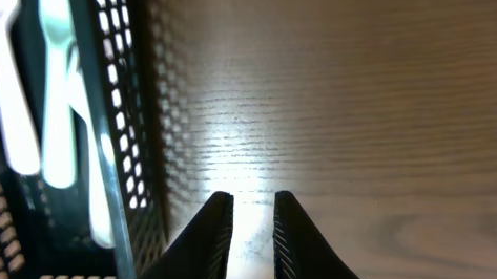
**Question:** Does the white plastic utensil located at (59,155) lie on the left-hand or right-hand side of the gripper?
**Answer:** Left.

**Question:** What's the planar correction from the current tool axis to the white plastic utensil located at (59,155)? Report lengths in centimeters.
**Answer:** 13.4 cm left, 6.6 cm down.

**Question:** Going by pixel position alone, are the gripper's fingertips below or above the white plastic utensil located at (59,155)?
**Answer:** Below.

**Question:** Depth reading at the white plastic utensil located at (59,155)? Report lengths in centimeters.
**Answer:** 23.5 cm.

